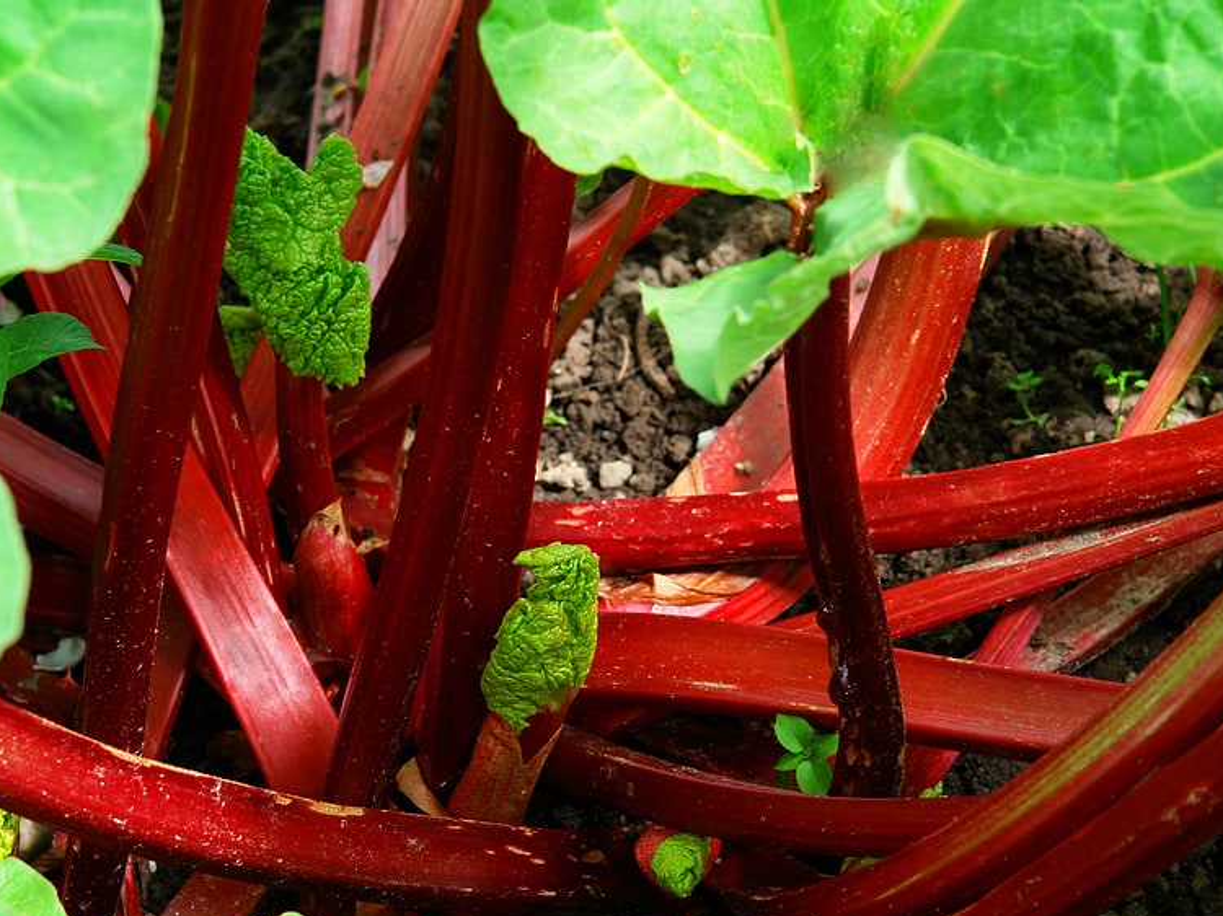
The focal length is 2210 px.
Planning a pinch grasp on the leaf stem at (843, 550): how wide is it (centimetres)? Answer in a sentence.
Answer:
To grasp the leaf stem at (843, 550), the gripper must open about 1.8 centimetres.
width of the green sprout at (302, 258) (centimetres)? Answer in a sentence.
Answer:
To fit around the green sprout at (302, 258), the fingers should spread 4.5 centimetres.
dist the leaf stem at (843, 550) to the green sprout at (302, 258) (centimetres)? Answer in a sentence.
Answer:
The actual distance between the leaf stem at (843, 550) and the green sprout at (302, 258) is close to 20.8 centimetres.
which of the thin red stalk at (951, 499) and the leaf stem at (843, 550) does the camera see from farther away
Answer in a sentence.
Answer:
From the camera's viewpoint, the farther of the thin red stalk at (951, 499) and the leaf stem at (843, 550) is the thin red stalk.
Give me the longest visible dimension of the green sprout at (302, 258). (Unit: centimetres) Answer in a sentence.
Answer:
The length of the green sprout at (302, 258) is about 8.8 centimetres.
